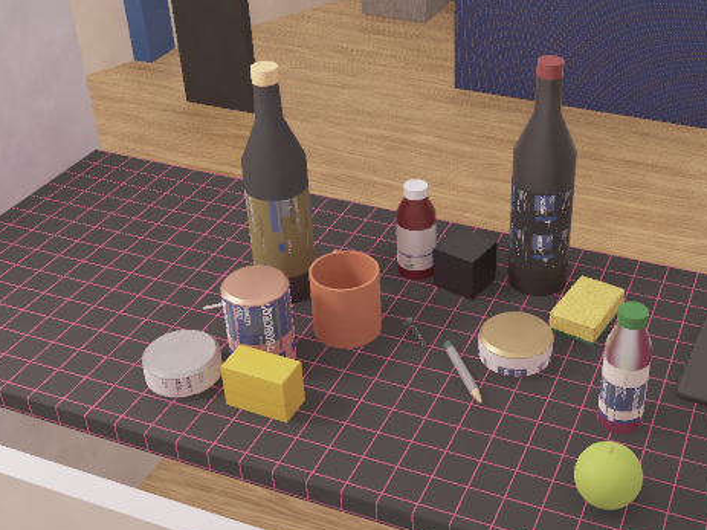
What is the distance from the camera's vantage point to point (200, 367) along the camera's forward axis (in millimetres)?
1112

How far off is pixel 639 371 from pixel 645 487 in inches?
4.50

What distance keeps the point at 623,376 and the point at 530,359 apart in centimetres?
13.3

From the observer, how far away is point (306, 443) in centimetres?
105.4

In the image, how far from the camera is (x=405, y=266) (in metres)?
1.28

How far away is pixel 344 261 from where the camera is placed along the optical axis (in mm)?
1205

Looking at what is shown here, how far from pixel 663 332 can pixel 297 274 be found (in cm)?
44.9

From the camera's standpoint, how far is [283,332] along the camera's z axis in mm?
1118

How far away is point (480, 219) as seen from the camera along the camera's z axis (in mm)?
2685

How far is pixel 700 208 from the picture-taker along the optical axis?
267.7cm

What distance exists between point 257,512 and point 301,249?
0.82 meters

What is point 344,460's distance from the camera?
3.380 feet

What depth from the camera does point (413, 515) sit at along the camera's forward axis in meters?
0.97

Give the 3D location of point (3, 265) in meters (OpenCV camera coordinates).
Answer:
(-0.458, 0.000, 1.364)

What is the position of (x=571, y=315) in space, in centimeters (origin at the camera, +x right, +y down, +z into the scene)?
(25.6, 6.0, 115.9)

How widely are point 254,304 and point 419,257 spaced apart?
0.884 feet

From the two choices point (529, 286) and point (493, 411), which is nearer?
point (493, 411)

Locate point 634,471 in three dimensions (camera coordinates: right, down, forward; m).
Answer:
(0.264, 0.195, 0.925)

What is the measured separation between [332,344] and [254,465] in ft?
0.65
